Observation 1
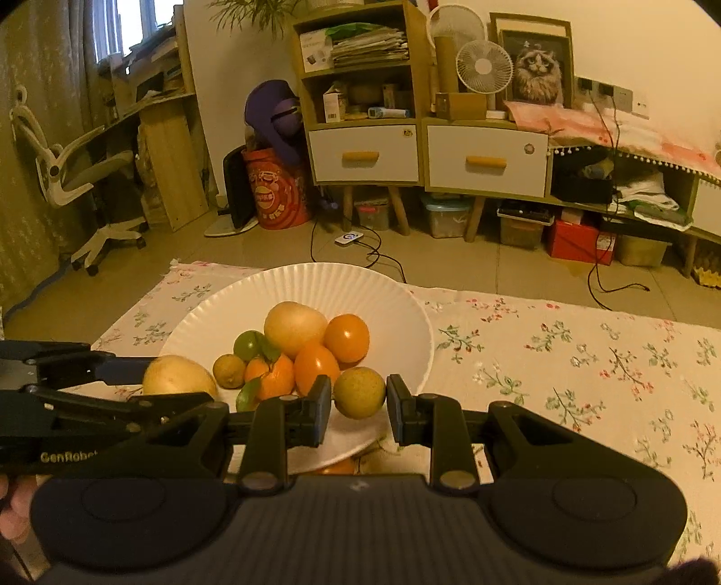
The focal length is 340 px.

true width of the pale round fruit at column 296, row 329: 4.7 cm.
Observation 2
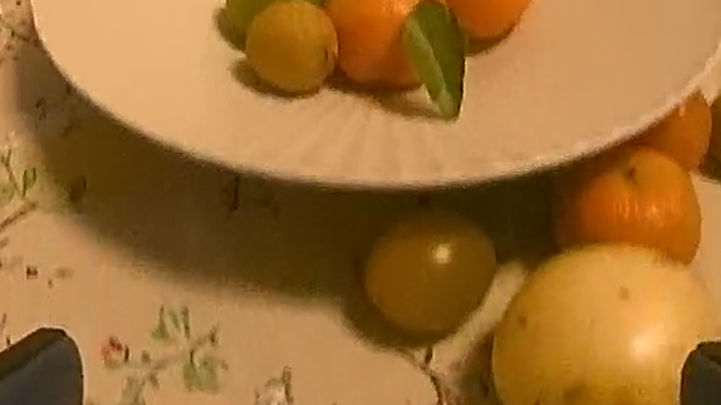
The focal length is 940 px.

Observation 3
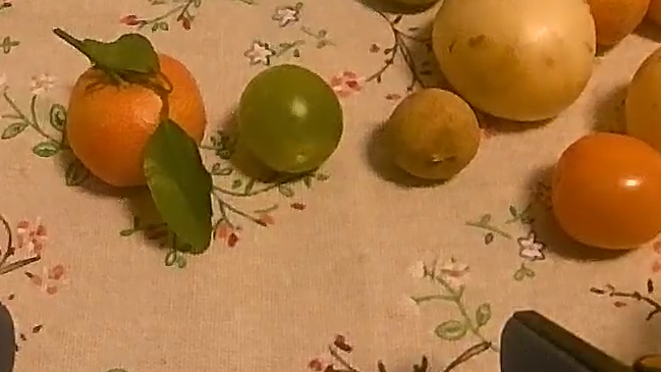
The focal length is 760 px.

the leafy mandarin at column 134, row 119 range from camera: 19.5 cm.
